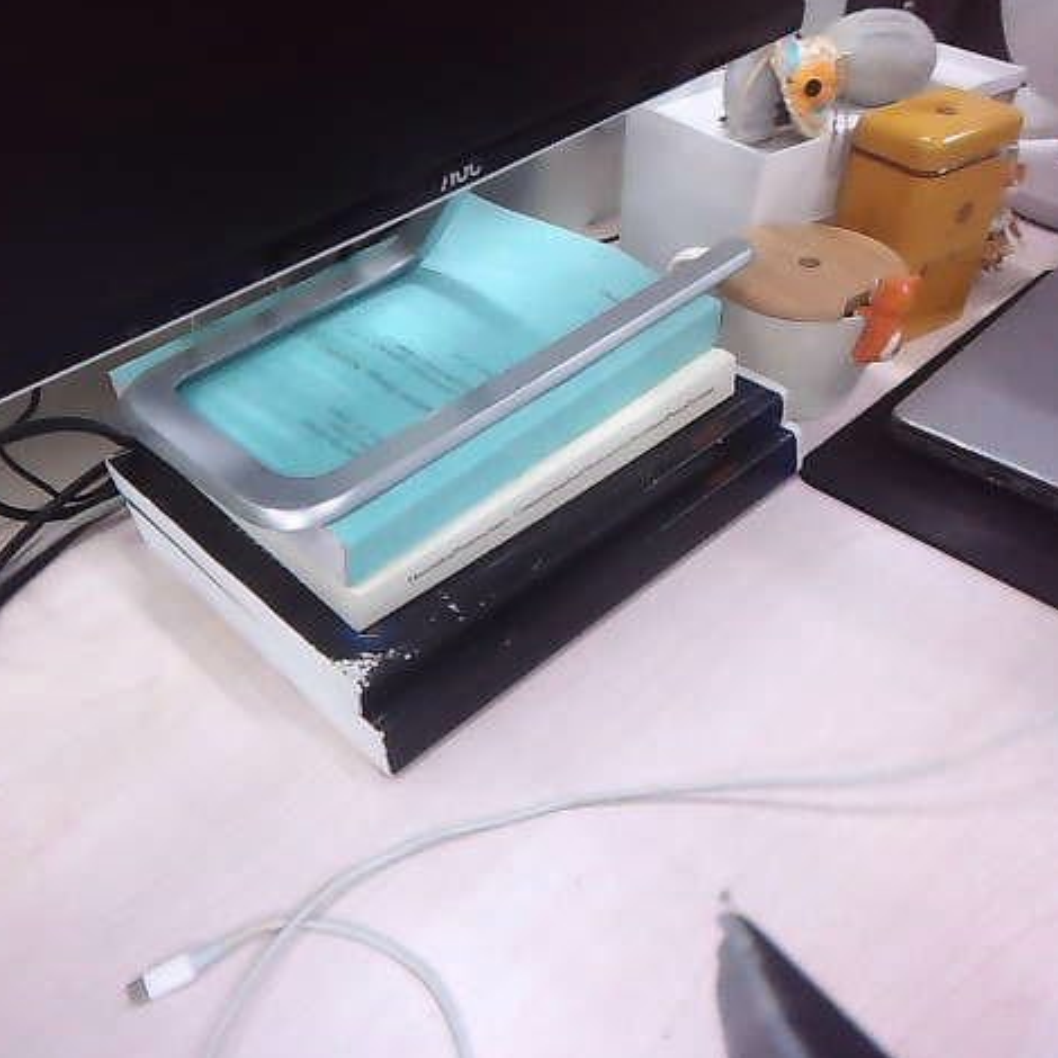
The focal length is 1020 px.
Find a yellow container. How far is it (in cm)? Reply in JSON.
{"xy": [933, 165], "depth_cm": 57.0}
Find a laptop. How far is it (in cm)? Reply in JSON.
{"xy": [1023, 408], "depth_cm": 55.5}
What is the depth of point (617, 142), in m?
0.740
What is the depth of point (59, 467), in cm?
55.0
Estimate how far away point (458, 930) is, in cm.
37.7
